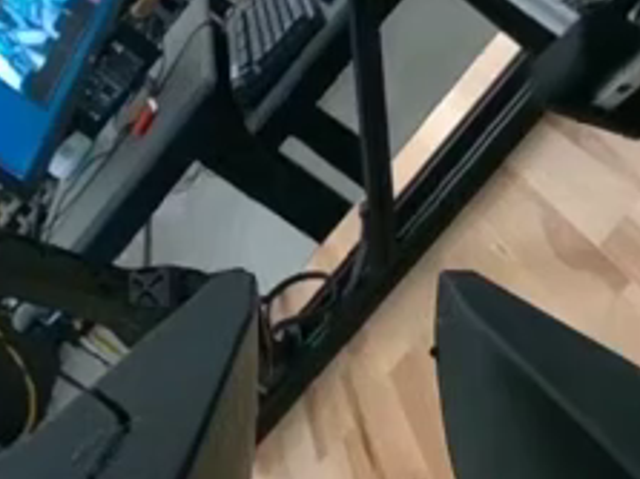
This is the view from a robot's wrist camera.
Estimate how far from the lens the spot at x=70, y=119 is.
A: 247.2cm B: 121.7cm C: 1019.7cm D: 502.1cm
B
How far is the spot at x=408, y=225 away from the spot at x=101, y=96?
A: 84.3cm B: 40.3cm C: 369.3cm D: 176.4cm
A
Where along the depth axis is the spot at x=371, y=308, counting from the camera?
A: 80.3cm B: 168.0cm
A
Say how far the spot at x=153, y=133 is from the spot at x=70, y=119.
A: 46.0cm B: 13.3cm C: 24.8cm D: 85.5cm
B
the spot at x=408, y=225 further than 200cm from cam
A: No B: Yes
A
What depth would a depth sensor at the camera report for the spot at x=153, y=133?
A: 73.5cm B: 233.1cm C: 415.1cm D: 130.9cm
D
